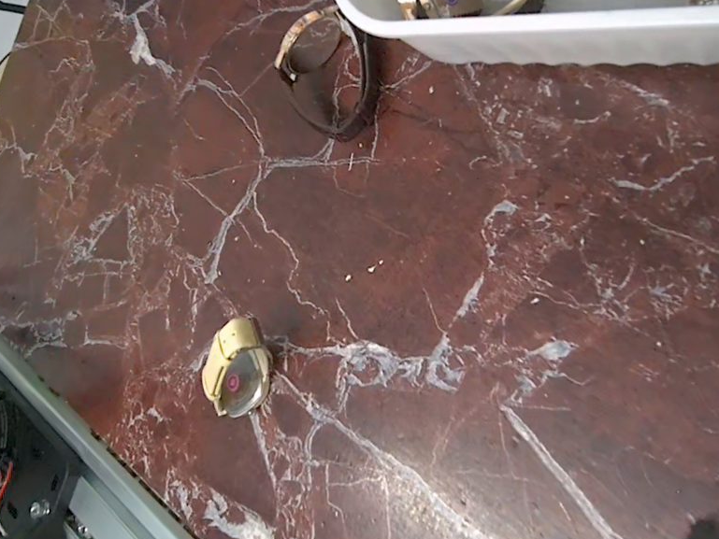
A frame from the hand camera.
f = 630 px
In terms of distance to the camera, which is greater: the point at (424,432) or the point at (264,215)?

I think the point at (264,215).

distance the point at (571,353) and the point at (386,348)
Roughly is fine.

Best guess: 9 cm.

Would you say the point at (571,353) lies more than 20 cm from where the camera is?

Yes

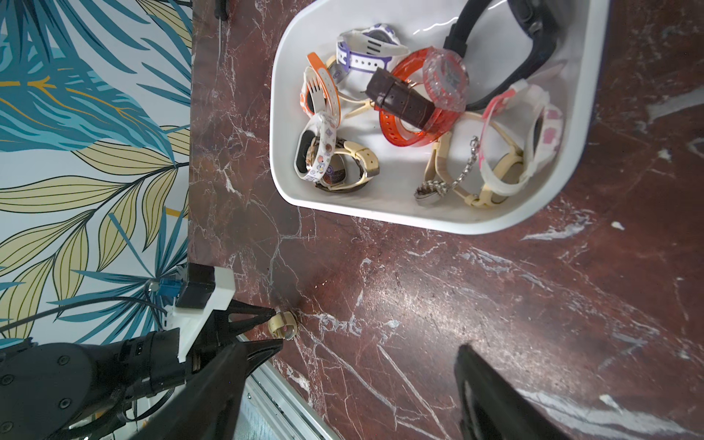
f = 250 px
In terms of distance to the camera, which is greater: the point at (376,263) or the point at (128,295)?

I think the point at (128,295).

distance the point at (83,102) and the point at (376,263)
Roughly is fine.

Best guess: 69 cm.

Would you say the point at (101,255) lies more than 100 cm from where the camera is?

No

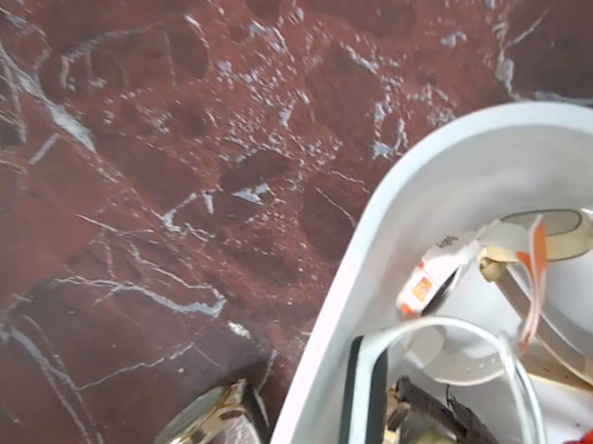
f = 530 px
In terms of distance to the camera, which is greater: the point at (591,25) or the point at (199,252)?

I think the point at (199,252).

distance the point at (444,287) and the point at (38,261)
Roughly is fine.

Best guess: 21 cm.

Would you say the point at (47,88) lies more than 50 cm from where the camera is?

No

